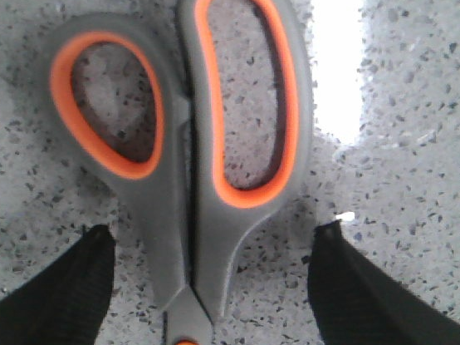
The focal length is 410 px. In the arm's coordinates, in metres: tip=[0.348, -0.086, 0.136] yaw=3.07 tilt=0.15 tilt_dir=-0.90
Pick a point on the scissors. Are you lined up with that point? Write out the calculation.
Scissors: pixel (192, 269)
Going straight down, the gripper lands at: (215, 240)
Gap right in the image ≈ -0.007 m
Gap up in the image ≈ -0.012 m
Image right, in the arm's axes = (cos(yaw), sin(yaw)) = (cos(3.07), sin(3.07)) = (-0.997, 0.072)
Image up, in the arm's axes = (-sin(yaw), cos(yaw)) = (-0.072, -0.997)
Move = gap right × image right + gap up × image up = -0.007 × (-0.997, 0.072) + (-0.012) × (-0.072, -0.997) = (0.008, 0.011) m
Target = tip + move = (0.348, -0.086) + (0.008, 0.011) = (0.356, -0.075) m
Length of the move = √(0.008² + 0.011²) = 0.014 m
Lined up (within 0.02 m)? 0.014 < 0.02, so yes
